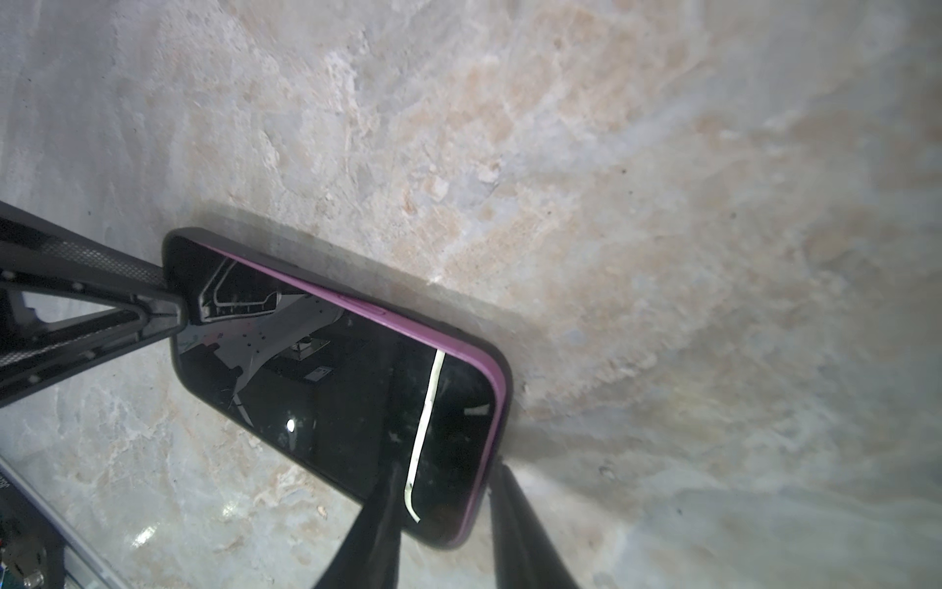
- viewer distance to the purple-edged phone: 11.5 cm
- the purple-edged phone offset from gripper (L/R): left 2.9 cm
